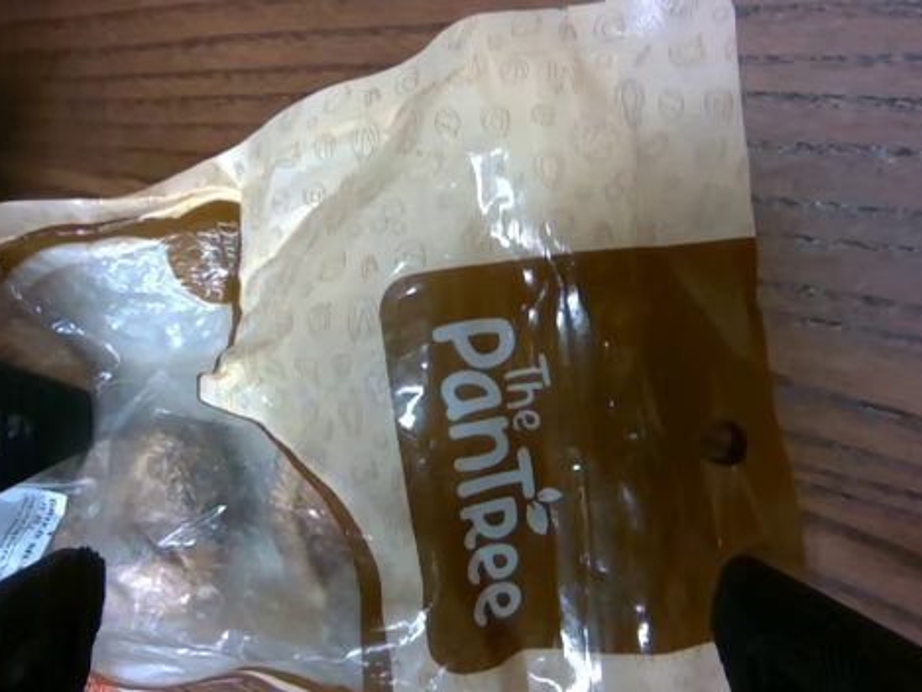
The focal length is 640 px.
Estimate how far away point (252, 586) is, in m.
0.14
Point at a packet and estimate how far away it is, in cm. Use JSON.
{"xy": [405, 325], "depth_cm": 11.6}
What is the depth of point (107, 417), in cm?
15.5
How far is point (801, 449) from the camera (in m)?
0.11
